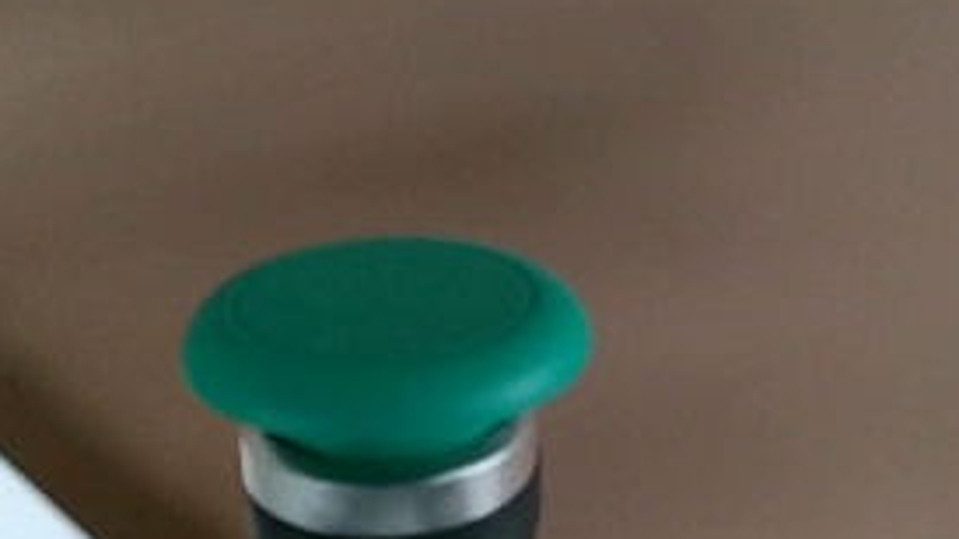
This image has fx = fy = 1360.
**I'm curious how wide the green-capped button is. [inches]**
1.5 in

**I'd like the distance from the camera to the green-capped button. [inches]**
5.0 in

